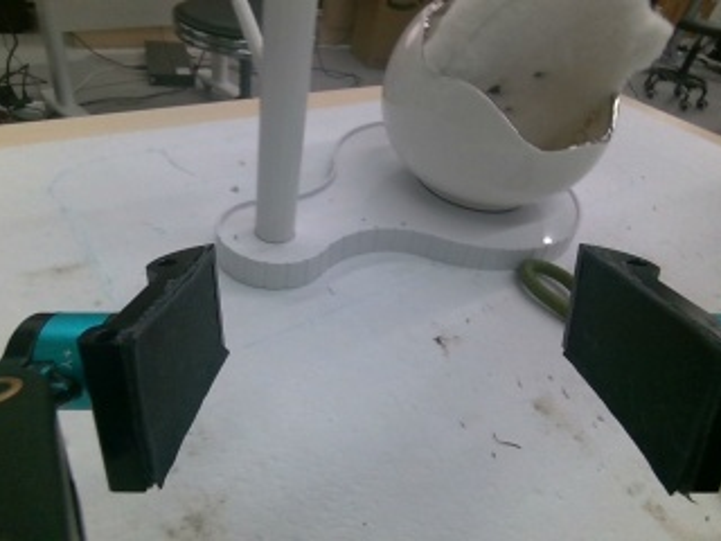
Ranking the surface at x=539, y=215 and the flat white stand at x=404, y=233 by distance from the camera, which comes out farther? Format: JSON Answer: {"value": "surface at x=539, y=215"}
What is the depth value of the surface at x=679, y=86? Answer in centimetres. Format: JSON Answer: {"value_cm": 331.6}
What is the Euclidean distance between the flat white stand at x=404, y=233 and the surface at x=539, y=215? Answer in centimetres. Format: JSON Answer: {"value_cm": 10.1}
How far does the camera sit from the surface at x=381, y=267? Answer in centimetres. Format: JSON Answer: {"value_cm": 26.2}
